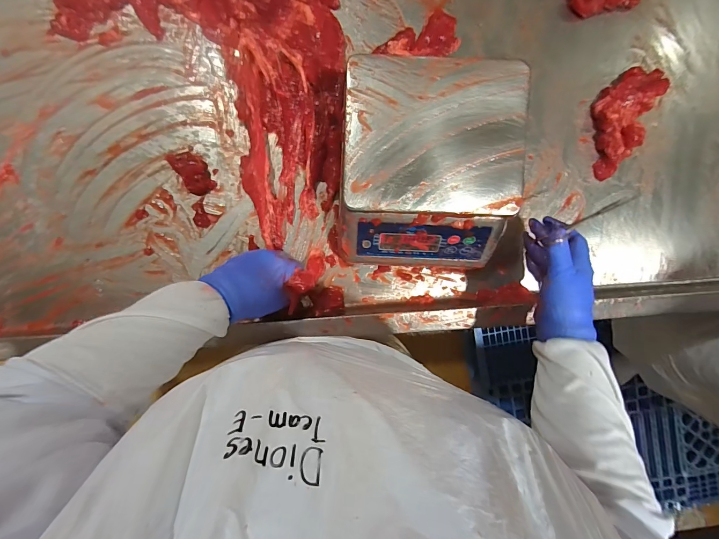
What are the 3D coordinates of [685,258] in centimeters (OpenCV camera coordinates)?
(53.1, -1.8, 54.3)

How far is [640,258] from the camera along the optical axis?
0.546 meters

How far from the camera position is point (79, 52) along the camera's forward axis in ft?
1.761

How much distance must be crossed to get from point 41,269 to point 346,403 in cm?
59.8

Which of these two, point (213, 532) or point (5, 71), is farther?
point (5, 71)

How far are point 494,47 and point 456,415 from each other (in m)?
0.560

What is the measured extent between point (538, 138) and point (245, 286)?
0.500 meters

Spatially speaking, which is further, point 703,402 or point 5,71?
point 703,402

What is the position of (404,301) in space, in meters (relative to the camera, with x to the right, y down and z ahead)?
(0.073, 0.052, 0.536)

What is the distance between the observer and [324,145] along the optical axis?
0.516m

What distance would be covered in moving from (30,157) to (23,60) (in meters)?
0.156

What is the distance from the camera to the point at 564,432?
363 millimetres

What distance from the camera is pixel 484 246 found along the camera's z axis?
478 millimetres

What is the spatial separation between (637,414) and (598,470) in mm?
1064

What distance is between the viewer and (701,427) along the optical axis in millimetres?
1096

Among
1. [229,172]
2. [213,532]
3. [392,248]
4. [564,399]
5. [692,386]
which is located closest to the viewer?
[213,532]

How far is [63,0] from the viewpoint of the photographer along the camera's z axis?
1.675 ft

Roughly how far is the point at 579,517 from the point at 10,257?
77.7 cm

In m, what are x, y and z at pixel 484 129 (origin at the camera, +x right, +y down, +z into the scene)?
(0.155, -0.173, 0.411)

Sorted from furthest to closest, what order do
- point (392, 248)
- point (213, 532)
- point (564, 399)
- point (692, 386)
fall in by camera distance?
point (692, 386) > point (392, 248) > point (564, 399) > point (213, 532)

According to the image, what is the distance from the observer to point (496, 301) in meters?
0.529

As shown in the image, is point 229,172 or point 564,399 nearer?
point 564,399

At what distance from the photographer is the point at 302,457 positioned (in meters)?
0.173
